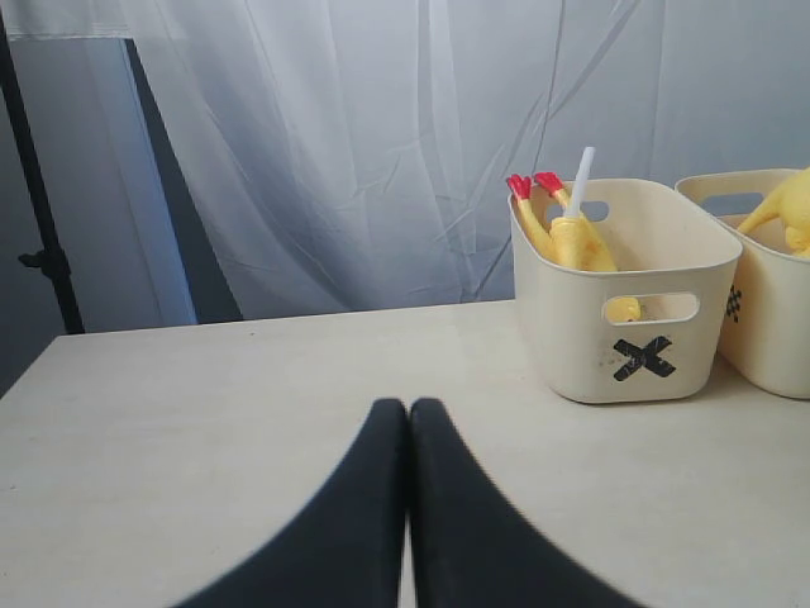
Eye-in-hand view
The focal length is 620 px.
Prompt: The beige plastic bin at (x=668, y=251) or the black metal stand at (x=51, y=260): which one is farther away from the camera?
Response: black metal stand

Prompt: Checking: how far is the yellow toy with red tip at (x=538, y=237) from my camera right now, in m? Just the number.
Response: 0.659

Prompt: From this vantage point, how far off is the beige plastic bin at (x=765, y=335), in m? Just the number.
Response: 0.563

